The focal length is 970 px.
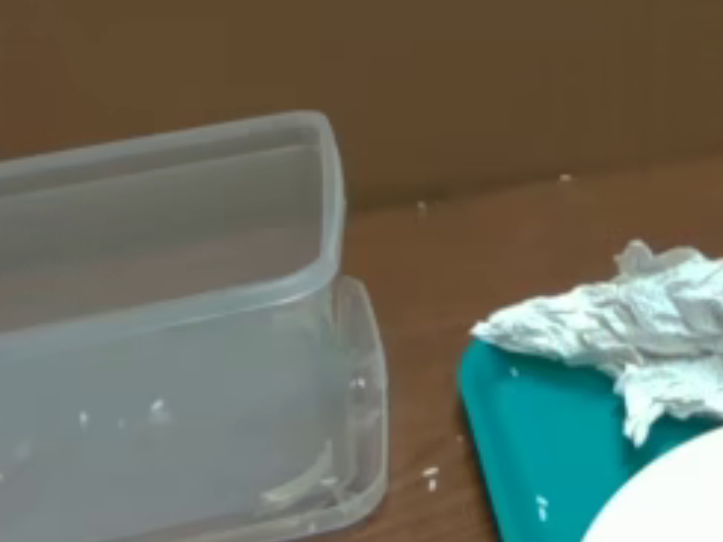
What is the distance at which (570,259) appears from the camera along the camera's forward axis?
0.52 meters

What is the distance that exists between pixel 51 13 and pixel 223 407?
1.030ft

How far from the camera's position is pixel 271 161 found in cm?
45.6

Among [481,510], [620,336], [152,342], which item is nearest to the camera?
[152,342]

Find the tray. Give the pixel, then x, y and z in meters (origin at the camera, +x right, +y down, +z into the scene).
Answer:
[528, 460], at (0.066, 0.074, 0.369)

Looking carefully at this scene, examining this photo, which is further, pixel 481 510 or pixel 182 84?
pixel 182 84

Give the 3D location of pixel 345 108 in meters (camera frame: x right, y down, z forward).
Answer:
(-0.008, -0.098, 0.593)

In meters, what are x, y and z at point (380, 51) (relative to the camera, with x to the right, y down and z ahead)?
(0.013, -0.130, 0.578)

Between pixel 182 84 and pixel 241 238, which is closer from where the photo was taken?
pixel 241 238

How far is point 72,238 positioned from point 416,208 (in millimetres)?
214

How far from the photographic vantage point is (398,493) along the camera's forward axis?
0.38 meters

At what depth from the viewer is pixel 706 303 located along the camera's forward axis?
0.38 metres

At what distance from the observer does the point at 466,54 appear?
0.58 meters

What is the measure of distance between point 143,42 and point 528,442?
336 millimetres

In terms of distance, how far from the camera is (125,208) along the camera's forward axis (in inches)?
18.62

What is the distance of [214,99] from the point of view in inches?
23.22

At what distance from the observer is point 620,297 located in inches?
15.93

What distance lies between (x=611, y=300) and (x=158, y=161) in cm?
21.6
